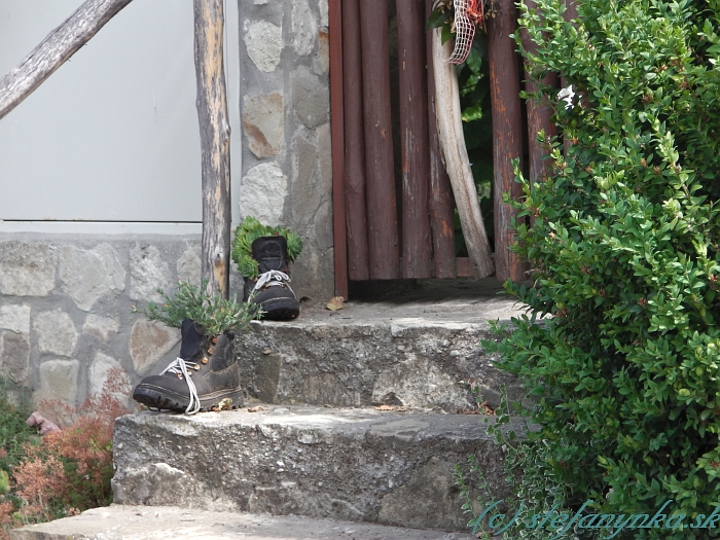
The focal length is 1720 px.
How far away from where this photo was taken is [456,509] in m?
4.71

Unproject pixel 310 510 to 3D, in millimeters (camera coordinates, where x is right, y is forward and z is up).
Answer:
(-148, 5098, -715)

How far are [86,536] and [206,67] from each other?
2.23 metres

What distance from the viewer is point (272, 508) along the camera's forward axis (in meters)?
5.20

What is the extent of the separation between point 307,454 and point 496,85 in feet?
6.93

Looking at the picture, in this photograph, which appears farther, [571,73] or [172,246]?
[172,246]

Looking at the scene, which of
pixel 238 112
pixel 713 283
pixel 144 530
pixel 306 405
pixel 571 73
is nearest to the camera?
pixel 713 283

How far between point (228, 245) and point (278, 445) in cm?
144

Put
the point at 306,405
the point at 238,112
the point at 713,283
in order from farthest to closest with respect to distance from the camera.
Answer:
the point at 238,112, the point at 306,405, the point at 713,283

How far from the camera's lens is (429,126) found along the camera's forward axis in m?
6.99

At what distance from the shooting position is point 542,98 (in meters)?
4.02

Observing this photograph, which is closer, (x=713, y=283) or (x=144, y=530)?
(x=713, y=283)

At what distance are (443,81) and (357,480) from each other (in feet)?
7.47

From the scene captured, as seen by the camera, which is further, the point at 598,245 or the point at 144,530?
the point at 144,530

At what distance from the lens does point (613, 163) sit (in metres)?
3.53

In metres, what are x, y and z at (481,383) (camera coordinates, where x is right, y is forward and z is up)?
(0.39, 5.46, -0.36)

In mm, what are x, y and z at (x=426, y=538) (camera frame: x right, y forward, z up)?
(178, 4590, -718)

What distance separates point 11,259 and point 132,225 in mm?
764

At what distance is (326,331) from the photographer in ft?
19.7

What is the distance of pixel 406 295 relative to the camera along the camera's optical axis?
305 inches

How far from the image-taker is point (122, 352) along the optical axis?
25.3 ft

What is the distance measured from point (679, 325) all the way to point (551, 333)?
68cm

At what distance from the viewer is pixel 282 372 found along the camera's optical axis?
612cm
